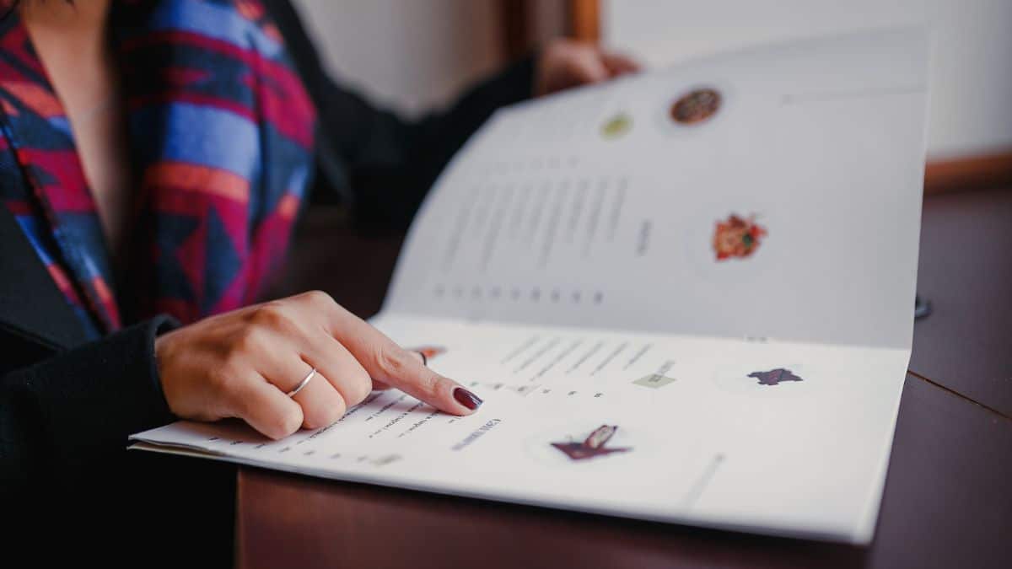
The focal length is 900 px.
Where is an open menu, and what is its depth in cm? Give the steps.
Position in the image: (661, 297)
Endpoints: (151, 449), (922, 176)
Apparent size = √((922 − 151)² + (449 − 176)²) = 818 px
Actual size ≈ 36.0 cm
Depth = focal length × actual size ÷ apparent size = 900 × 36.0 ÷ 818 = 39.6 cm
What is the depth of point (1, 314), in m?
0.376
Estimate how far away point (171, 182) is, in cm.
52.5
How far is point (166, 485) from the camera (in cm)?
32.9
